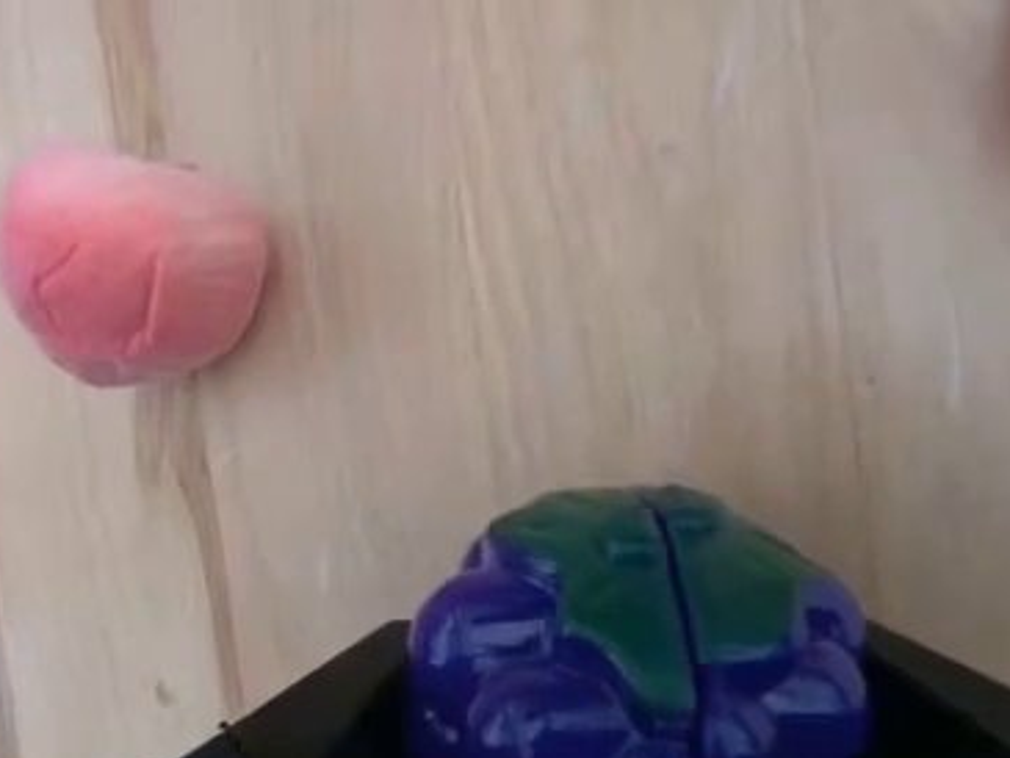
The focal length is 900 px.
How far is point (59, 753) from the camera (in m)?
0.150
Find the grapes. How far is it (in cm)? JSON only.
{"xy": [637, 723], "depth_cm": 7.8}
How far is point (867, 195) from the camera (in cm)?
10.6
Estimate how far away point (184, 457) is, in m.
0.139
